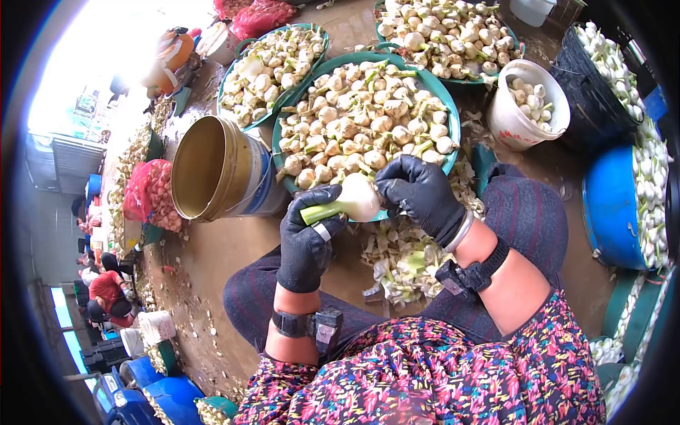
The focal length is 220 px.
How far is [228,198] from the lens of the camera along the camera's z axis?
48.4cm

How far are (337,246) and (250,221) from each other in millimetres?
397

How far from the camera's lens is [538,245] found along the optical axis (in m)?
0.209

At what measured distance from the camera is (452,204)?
9.02 inches

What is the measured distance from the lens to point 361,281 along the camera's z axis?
2.320 feet

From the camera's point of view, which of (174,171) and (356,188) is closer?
(356,188)

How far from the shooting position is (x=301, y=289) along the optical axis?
26.7 cm

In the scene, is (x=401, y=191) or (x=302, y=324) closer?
(x=401, y=191)

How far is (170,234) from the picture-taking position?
3.259 feet

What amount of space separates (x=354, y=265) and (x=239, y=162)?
0.485 meters

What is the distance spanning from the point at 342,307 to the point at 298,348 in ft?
0.576

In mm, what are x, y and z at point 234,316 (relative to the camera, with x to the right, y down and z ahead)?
(-218, 196, 330)

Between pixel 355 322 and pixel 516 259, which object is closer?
pixel 516 259

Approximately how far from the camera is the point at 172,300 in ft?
3.191

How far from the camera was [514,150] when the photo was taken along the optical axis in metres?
0.591

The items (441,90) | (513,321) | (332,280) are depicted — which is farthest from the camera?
(332,280)

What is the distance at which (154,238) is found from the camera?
0.993m

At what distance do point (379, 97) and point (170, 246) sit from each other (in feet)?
4.578

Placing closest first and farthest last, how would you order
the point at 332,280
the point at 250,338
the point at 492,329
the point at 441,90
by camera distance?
the point at 492,329 < the point at 250,338 < the point at 441,90 < the point at 332,280

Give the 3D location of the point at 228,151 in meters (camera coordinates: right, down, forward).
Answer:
(-0.303, -0.148, 0.463)

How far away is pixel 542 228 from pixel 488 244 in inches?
3.93

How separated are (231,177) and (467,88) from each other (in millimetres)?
882

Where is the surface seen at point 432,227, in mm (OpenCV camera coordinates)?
(91, 19, 234)
